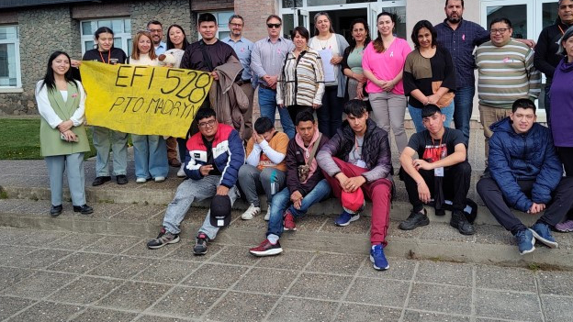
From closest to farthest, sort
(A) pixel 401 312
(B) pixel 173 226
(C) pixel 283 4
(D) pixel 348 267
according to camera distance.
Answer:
1. (A) pixel 401 312
2. (D) pixel 348 267
3. (B) pixel 173 226
4. (C) pixel 283 4

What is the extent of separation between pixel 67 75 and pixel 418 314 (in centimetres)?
506

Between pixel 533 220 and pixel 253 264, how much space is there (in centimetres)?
279

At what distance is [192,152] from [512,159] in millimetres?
3417

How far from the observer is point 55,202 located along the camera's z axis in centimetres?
700

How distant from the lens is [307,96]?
699 cm

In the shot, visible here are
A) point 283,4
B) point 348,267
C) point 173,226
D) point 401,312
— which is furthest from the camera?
point 283,4

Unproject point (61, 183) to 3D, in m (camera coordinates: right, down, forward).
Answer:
(-2.71, 0.26, 7.01)

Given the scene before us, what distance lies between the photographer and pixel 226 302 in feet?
15.3

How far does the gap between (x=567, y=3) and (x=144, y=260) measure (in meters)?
4.98

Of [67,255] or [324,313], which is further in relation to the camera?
[67,255]

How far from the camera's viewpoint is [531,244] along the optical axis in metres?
4.99

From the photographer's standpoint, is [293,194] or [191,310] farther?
[293,194]

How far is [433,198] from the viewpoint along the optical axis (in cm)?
596

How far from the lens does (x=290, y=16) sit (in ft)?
42.4

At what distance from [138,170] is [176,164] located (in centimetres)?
92

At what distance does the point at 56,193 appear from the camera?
6997 millimetres

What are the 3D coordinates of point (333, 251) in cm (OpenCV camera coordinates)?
(48, 91, 571)

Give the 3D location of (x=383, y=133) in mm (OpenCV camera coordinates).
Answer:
(1017, -289, 5919)

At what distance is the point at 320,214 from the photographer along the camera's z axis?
646 centimetres

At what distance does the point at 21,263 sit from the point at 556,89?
550cm

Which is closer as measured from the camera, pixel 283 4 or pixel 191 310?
pixel 191 310

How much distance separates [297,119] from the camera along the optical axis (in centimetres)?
614
